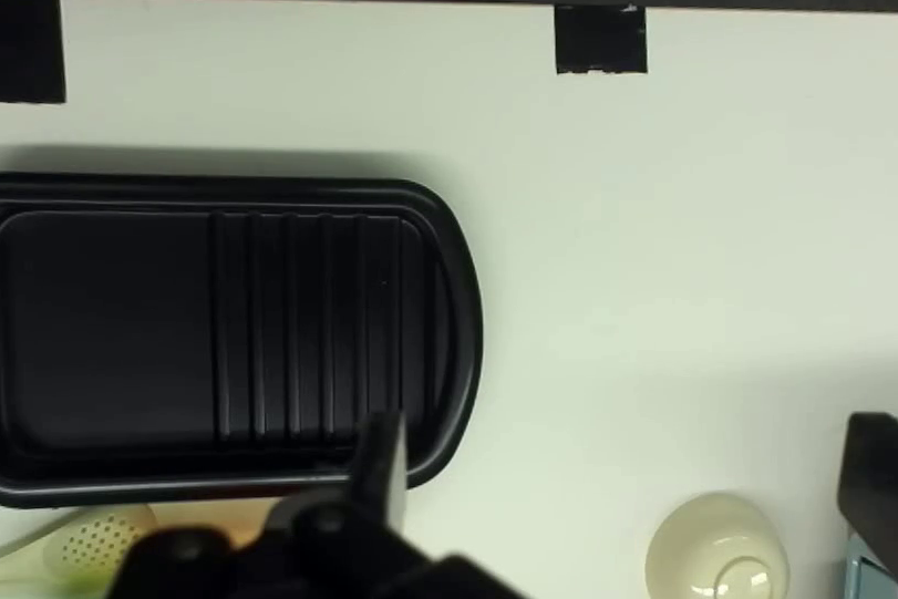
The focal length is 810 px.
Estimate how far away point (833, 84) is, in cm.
44.6
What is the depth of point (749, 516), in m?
0.453
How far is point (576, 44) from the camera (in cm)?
42.0
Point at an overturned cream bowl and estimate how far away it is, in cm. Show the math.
Position in the image: (715, 554)
Opposite edges: (646, 556), (786, 556)
Apparent size = 786 − 646 = 140 px
Actual size ≈ 7.6 cm
Depth = focal length × actual size / apparent size = 810 × 7.6 / 140 = 44.0 cm
